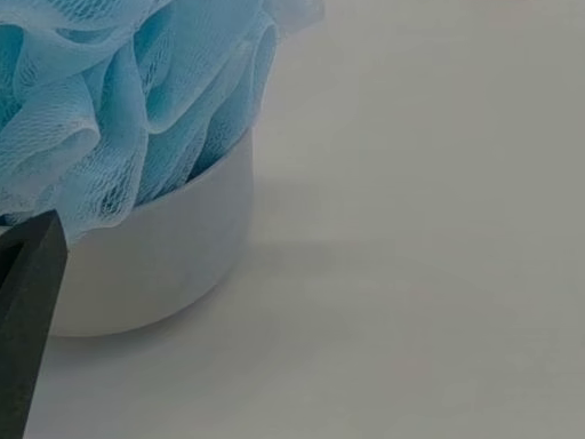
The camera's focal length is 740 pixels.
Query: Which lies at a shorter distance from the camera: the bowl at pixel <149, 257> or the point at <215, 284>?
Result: the bowl at pixel <149, 257>
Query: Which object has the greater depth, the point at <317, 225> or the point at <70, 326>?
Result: the point at <317, 225>
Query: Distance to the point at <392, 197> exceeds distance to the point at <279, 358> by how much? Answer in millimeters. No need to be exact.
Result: 58 mm
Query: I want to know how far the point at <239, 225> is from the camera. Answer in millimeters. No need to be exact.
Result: 262 mm
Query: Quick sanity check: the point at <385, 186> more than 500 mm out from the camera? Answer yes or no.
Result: no
